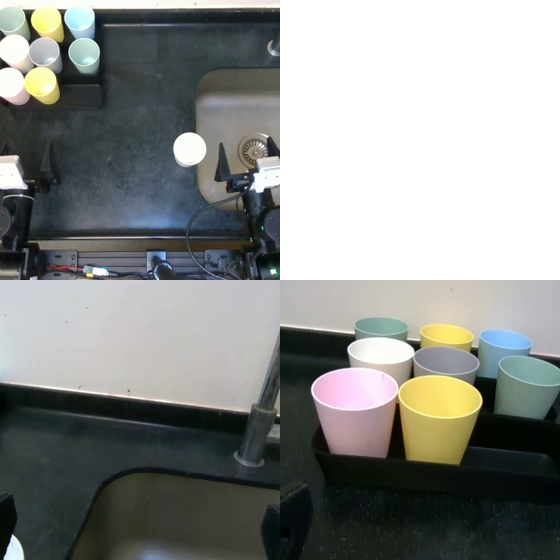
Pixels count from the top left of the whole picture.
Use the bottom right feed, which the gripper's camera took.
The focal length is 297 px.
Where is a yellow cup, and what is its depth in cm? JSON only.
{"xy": [439, 418], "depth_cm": 23.7}
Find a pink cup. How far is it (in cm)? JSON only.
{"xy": [356, 411], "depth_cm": 23.6}
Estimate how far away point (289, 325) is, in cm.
48.3
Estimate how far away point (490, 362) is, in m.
0.406
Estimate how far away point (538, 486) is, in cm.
27.1
